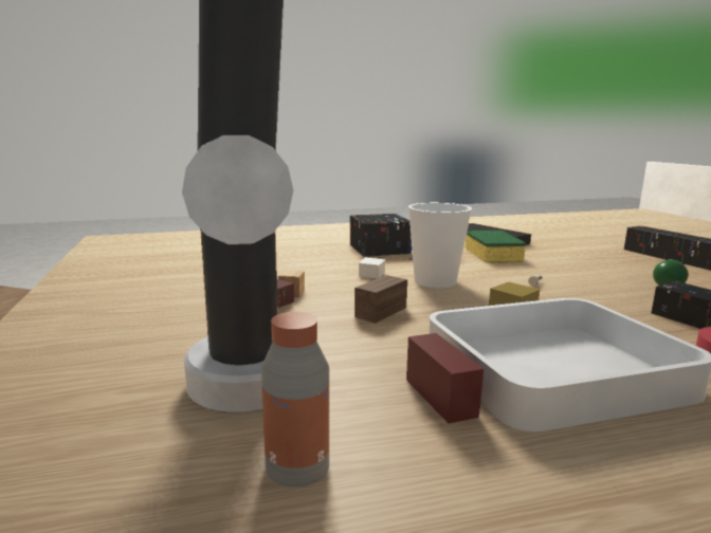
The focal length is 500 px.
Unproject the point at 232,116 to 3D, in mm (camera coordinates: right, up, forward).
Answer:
(-92, 111, 367)

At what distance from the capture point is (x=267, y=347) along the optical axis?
42.9 cm

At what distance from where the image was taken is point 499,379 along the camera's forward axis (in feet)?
1.352

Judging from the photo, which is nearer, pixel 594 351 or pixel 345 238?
pixel 594 351

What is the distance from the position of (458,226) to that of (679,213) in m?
0.966

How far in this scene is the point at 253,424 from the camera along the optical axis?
39.8 cm

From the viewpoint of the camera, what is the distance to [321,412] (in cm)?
32.6

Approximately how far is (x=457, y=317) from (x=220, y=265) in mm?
272

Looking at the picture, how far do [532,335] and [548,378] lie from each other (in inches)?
3.97

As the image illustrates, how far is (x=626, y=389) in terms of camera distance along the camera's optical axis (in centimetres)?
42.0

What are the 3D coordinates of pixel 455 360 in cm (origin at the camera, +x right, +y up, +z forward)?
(8.2, -7.7, 42.1)

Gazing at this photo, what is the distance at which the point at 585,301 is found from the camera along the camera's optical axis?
58.7cm

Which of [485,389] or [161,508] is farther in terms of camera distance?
[485,389]

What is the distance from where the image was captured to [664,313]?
648mm

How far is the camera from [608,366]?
20.06 inches

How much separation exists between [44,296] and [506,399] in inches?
24.59
